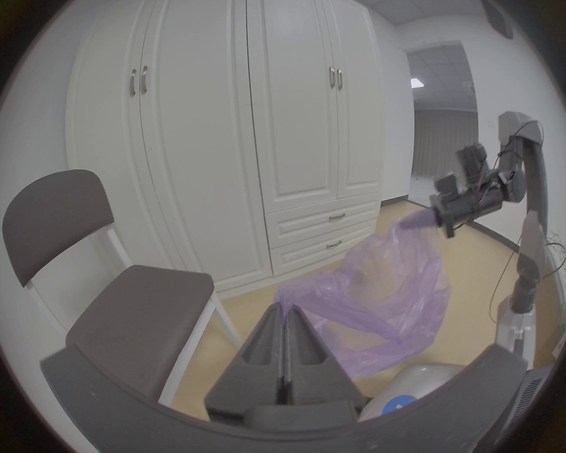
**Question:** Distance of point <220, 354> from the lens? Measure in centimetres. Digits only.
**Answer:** 49.9

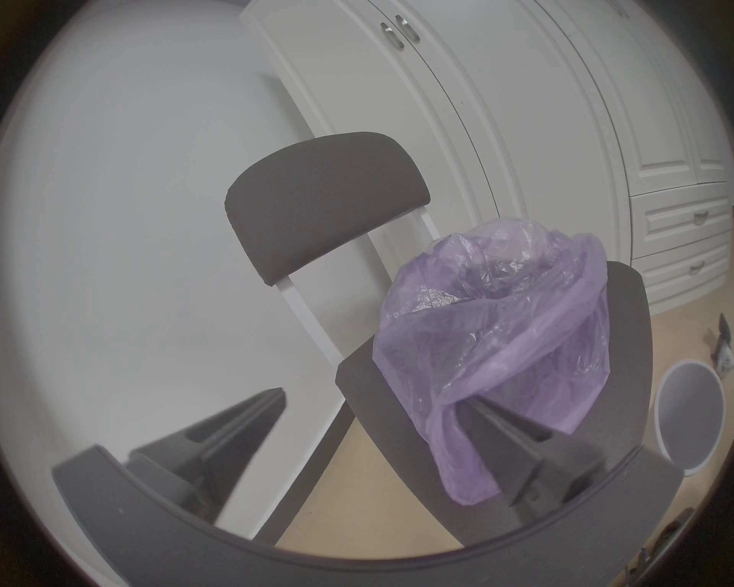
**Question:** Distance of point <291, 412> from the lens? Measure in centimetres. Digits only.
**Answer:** 53.8

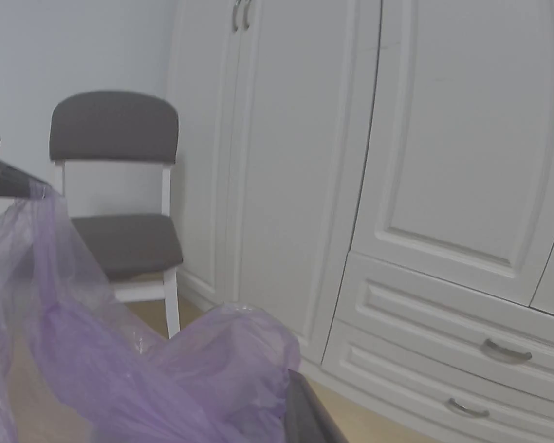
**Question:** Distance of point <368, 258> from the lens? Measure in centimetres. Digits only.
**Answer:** 53.5

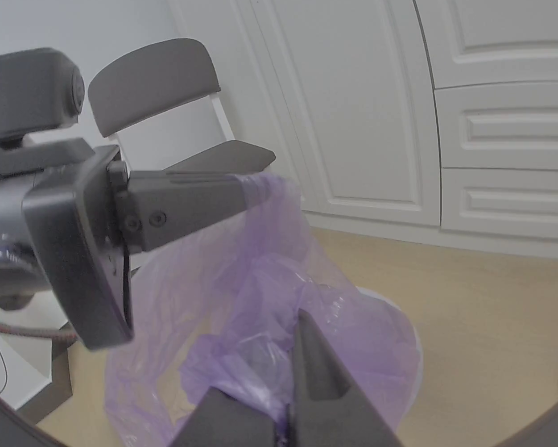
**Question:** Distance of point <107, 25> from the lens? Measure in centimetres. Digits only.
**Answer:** 59.0

